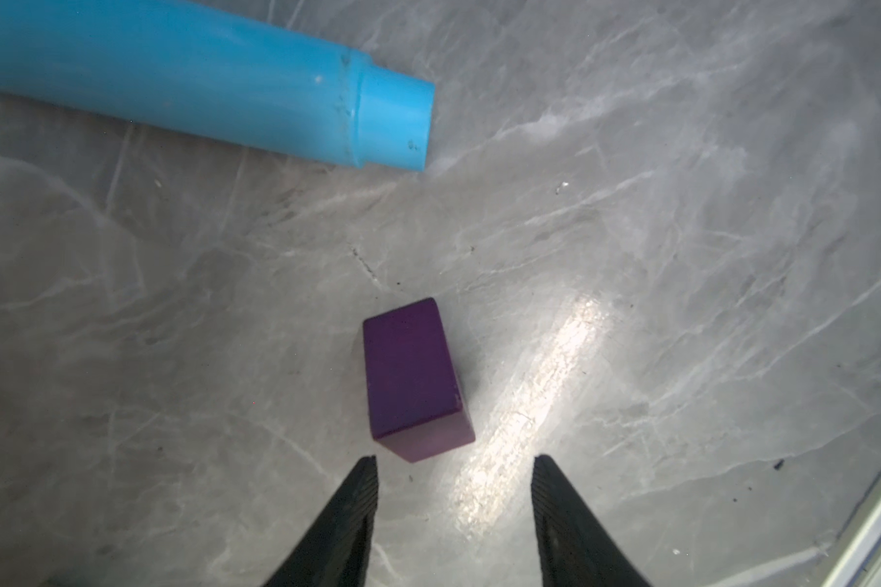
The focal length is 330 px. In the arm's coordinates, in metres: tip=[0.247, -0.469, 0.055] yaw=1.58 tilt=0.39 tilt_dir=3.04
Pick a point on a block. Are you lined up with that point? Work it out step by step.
Block: at (411, 374)
Going straight down, the gripper lands at: (450, 440)
Gap right in the image: about -0.013 m
Gap up in the image: about 0.023 m
Image right, in the arm's axes = (cos(yaw), sin(yaw)) = (cos(1.58), sin(1.58)) = (-0.009, 1.000)
Image up, in the arm's axes = (-sin(yaw), cos(yaw)) = (-1.000, -0.009)
Move = gap right * image right + gap up * image up = -0.013 * (-0.009, 1.000) + 0.023 * (-1.000, -0.009) = (-0.023, -0.013) m
Target = tip + move = (0.247, -0.469) + (-0.023, -0.013) = (0.224, -0.482) m
Distance to move = sqrt((-0.023)^2 + (-0.013)^2) = 0.026 m
Lined up (within 0.02 m)? 0.026 >= 0.02, so no
